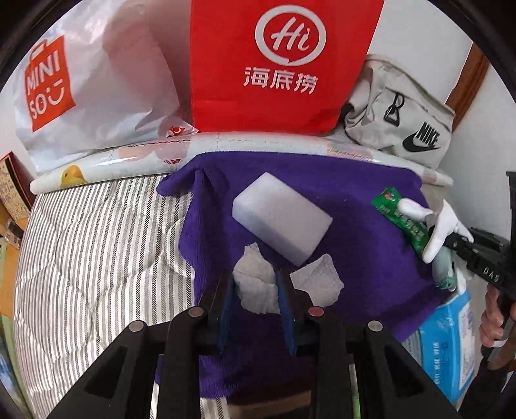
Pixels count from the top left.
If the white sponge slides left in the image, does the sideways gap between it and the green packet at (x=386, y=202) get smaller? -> no
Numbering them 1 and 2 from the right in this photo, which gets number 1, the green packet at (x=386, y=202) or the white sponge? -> the green packet
